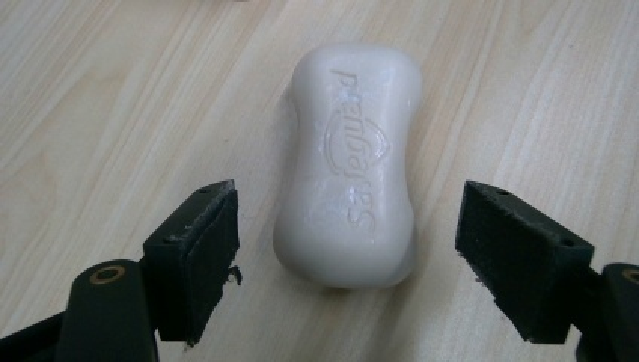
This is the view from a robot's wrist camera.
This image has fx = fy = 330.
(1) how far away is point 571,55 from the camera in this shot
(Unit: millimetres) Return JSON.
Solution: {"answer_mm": 145}
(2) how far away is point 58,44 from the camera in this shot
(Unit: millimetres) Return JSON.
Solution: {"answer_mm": 168}
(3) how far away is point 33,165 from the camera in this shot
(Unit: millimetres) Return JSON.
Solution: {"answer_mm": 154}
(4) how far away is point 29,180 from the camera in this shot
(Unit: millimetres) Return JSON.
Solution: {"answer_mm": 152}
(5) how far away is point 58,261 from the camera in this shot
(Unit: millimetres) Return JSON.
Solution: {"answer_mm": 143}
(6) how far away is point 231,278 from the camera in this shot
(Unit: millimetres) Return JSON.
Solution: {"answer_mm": 135}
